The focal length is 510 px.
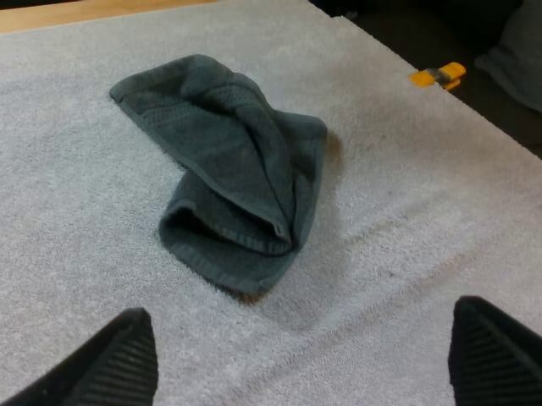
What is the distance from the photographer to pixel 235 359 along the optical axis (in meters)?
0.38

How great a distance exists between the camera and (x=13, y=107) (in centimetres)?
51.1

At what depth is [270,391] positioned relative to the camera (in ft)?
1.20

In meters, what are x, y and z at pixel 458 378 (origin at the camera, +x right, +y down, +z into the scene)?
(0.033, 0.031, 0.097)

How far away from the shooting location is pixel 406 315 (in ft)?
1.44

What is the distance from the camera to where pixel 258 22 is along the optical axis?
0.74 m

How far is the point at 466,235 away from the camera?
524 millimetres

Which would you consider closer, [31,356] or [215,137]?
[31,356]

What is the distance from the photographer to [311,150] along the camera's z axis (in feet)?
1.82

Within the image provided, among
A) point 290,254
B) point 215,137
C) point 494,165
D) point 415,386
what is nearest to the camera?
point 415,386

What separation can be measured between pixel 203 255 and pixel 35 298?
0.13 meters

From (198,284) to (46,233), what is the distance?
130mm

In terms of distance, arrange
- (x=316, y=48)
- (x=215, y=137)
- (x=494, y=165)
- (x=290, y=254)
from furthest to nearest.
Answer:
1. (x=316, y=48)
2. (x=494, y=165)
3. (x=215, y=137)
4. (x=290, y=254)

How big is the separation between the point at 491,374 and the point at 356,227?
0.42m

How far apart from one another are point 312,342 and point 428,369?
3.69 inches

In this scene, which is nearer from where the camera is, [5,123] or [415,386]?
[415,386]

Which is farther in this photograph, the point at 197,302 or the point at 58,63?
the point at 58,63

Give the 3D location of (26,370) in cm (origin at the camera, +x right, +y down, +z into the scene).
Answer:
(-16.7, 10.3, 34.0)

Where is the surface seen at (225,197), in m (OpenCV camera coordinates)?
(-0.051, -0.013, 0.468)

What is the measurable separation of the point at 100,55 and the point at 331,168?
0.986 ft

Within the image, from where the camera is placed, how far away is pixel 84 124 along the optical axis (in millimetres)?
516

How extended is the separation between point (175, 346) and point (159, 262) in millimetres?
77

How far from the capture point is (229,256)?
17.05 inches
